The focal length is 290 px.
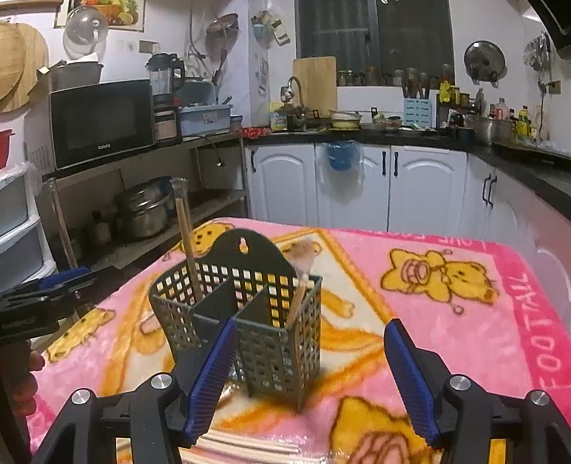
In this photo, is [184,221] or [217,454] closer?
[217,454]

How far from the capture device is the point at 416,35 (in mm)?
1600

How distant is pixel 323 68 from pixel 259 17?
62.4cm

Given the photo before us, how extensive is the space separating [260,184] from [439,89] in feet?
4.49

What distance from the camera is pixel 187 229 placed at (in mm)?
336

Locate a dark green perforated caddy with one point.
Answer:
[242,320]

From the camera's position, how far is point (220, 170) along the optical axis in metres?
1.81

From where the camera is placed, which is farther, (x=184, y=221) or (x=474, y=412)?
(x=184, y=221)

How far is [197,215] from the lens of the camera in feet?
4.51

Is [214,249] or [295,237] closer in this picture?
[214,249]

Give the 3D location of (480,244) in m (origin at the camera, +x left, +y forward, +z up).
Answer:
(-0.443, 0.562, -0.021)

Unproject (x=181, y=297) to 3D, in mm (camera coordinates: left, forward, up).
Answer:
(131, 343, -79)

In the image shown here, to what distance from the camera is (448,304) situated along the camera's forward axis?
38.9 cm

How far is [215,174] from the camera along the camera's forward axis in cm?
184.0

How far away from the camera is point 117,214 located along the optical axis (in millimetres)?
1144

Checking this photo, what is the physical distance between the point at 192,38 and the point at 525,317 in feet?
7.00

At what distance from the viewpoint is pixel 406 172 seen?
4.632ft

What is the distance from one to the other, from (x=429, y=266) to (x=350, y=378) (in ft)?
1.00
